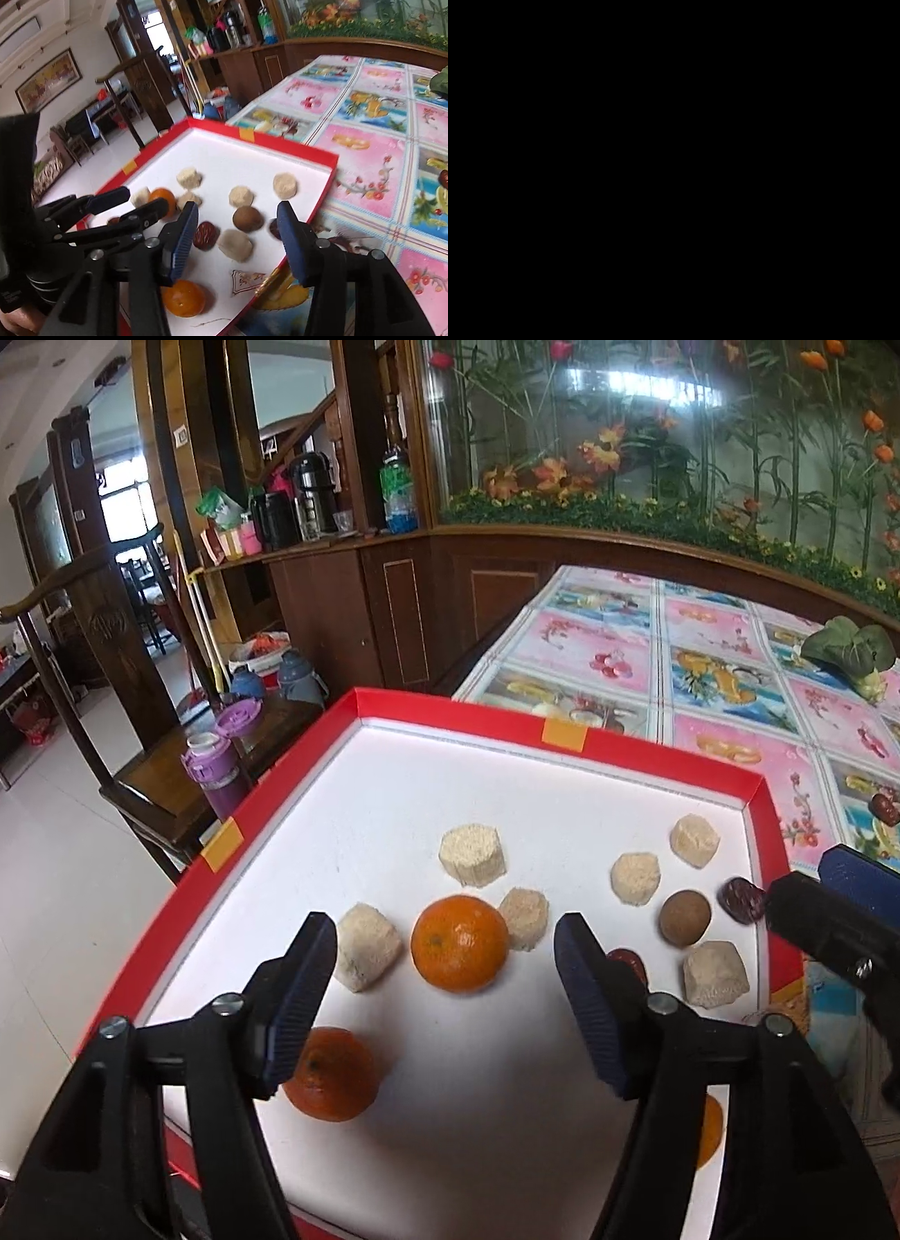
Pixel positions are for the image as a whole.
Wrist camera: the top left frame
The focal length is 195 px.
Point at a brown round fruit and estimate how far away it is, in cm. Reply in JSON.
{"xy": [247, 217], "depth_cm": 15.6}
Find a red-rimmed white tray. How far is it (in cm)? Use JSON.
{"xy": [263, 143], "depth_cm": 23.4}
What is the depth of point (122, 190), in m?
0.181
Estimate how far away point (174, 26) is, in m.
1.648
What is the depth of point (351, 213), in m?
0.149
